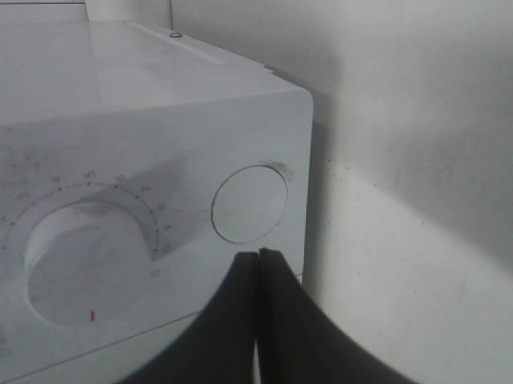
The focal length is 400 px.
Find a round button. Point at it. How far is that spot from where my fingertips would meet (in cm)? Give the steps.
Where the fingertips would meet: pixel (257, 280), depth ~ 12.0 cm
Round button: pixel (250, 205), depth ~ 16.3 cm
Ahead = object depth - fingertip depth = 16.3 - 12.0 = 4.3 cm
Right of the fingertips ~ -0.3 cm
Down from the fingertips ~ -2.0 cm
Distance = sqrt(ahead**2 + right**2 + down**2) = sqrt(4.3**2 + (-0.3)**2 + (-2.0)**2) = 4.8 cm
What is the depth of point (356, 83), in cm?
16.3
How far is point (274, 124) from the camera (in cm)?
15.5
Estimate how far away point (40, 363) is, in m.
0.146
